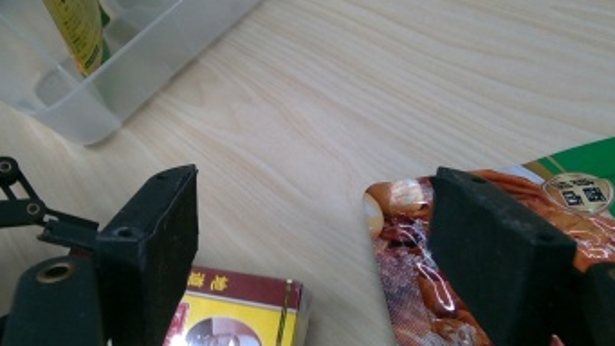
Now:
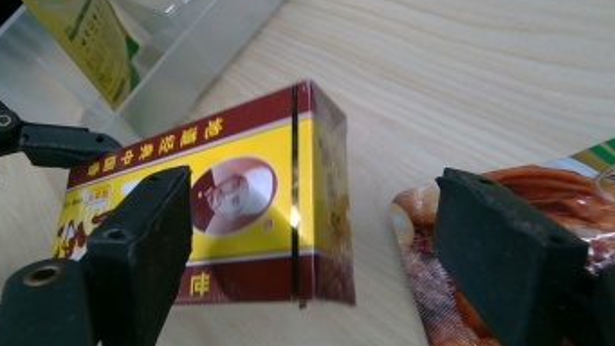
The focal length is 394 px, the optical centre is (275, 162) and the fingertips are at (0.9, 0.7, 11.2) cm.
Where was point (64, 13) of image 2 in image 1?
out of view
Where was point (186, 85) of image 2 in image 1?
[162, 63]
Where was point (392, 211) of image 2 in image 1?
[364, 201]
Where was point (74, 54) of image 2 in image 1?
[53, 10]
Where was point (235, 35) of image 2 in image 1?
[216, 21]
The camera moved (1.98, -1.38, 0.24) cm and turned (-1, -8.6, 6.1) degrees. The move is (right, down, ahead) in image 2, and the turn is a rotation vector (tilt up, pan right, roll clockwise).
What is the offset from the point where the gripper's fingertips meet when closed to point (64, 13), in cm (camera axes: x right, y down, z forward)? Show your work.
In image 1: out of view, so can't triangulate
Depth by eye ~ 23.2 cm
Right of the camera ~ -12.6 cm
Down from the camera ~ -8.9 cm
Offset = (right, down, depth) - fingertips = (-12.6, -8.9, 23.2) - (0.9, 0.7, 11.2) = (-13.5, -9.6, 12.0) cm
Between the fingers? no
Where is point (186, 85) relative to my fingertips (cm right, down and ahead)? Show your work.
In image 1: (162, 63)
Lens distortion: small
Corrected for the turn = (162, 63) rotated by (1, 8.6, -6.1) degrees = (214, 68)
Parallax in x = 214 - 186 = 28 px
Pixels from centre = 214 - 275 = -61 px
Depth = (focal length * move right - pixels from centre * move ahead) / parallax = (394 * 1.98 - (-61) * 0.24) / 28 = (780.12 - (-14.64)) / 28 = 794.76 / 28 = 28.4 cm
Right of the camera = (x - centre x) * depth / focal length = (186 - 275) * 28.4 / 394 = -6.4 cm
Down from the camera = (y - centre y) * depth / focal length = (85 - 162) * 28.4 / 394 = -5.6 cm
Offset = (right, down, depth) - fingertips = (-6.4, -5.6, 28.4) - (0.9, 0.7, 11.2) = (-7.3, -6.3, 17.2) cm
Between the fingers? no
